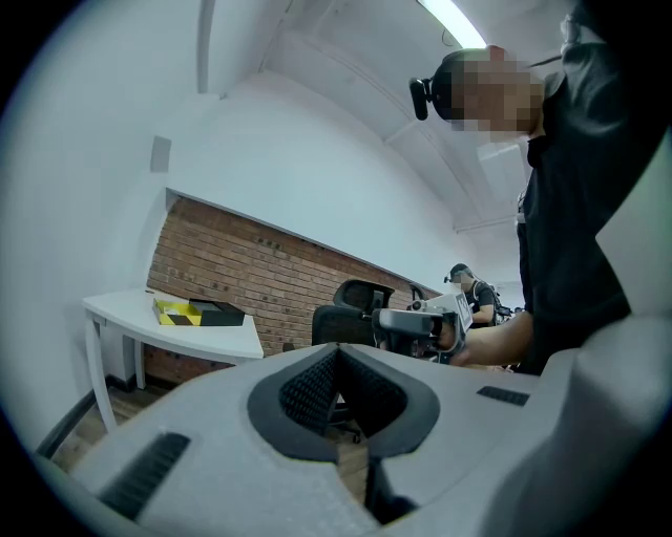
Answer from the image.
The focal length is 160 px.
I'm wondering how far point <461, 189> is from point <390, 288>. Use centimetres. Reply in plain English.
Answer:
It's about 268.5 centimetres.
depth of point <256, 251>
Use centimetres. Reply in plain English.
Answer:
113.2 centimetres or so.
Say the depth of point <204, 276>. Use centimetres. Reply in plain English.
Answer:
Estimated at 92.9 centimetres.
What depth would a depth sensor at the camera report for point <211, 330> (centimetres)? Reply in plain English.
Answer:
Somewhere near 59.6 centimetres.
